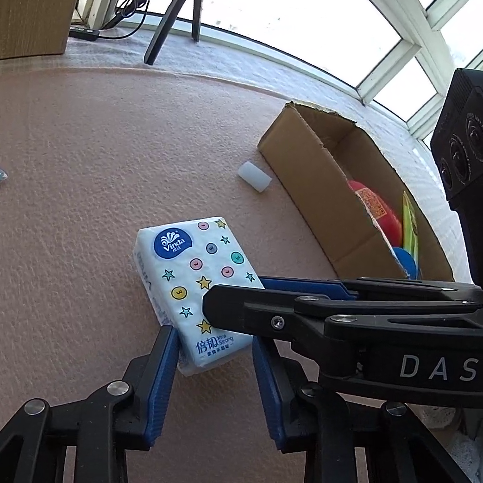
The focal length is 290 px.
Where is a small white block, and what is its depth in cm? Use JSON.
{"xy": [249, 172], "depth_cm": 25.1}
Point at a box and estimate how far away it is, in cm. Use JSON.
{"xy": [313, 148], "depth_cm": 23.4}
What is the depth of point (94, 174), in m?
0.19
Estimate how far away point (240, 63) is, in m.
0.44
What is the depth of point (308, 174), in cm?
24.8
